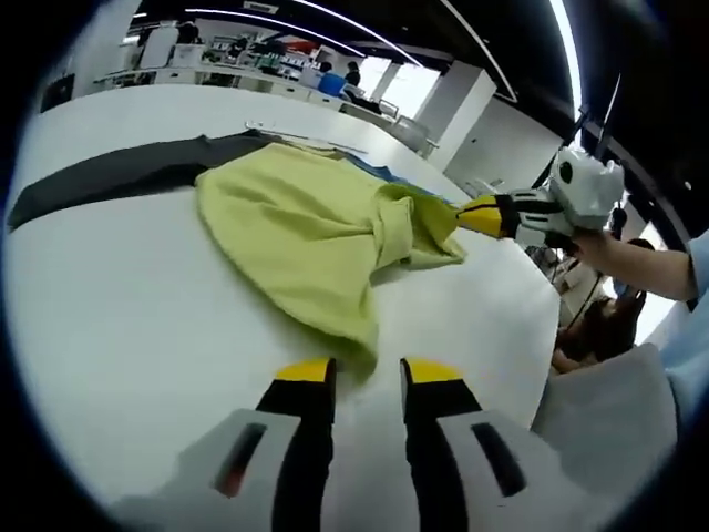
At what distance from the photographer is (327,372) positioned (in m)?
0.095

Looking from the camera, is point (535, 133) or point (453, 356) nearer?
point (453, 356)

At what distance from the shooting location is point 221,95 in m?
0.463

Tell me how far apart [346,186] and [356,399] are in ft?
0.814

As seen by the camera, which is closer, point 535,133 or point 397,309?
point 397,309

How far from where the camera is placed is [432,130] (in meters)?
3.702

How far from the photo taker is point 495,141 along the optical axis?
153.65 inches

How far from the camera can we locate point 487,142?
4.022 metres

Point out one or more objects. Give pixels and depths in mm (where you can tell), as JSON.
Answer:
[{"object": "long dark grey cloth", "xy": [111, 177]}, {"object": "yellow garment", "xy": [310, 216], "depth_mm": 192}, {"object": "white table", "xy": [122, 310]}]

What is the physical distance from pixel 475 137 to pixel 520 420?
5425mm

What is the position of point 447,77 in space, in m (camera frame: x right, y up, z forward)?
(1.567, 3.539, 3.260)

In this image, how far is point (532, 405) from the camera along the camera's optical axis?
0.540 feet

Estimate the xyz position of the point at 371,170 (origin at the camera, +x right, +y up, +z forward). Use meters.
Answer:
(0.011, 0.168, 0.411)

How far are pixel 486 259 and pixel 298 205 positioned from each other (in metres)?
0.325

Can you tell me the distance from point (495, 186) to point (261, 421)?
353.6cm

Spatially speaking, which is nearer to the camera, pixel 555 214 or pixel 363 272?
pixel 363 272

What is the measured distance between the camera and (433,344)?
0.566 ft

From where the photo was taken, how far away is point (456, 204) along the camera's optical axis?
55.5 centimetres
